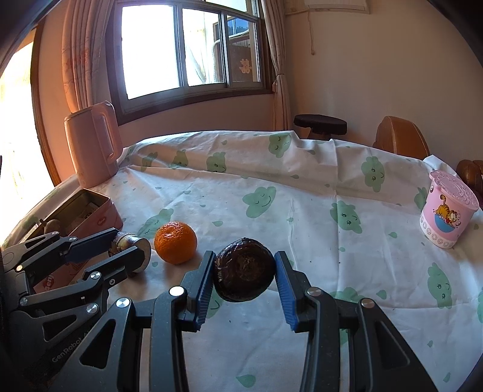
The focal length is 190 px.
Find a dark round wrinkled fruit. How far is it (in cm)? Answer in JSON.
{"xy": [244, 274], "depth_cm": 10.2}
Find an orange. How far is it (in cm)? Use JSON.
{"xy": [175, 240], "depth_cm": 17.0}
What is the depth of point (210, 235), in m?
0.215
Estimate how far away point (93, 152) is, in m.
0.347
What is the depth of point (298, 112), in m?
2.183
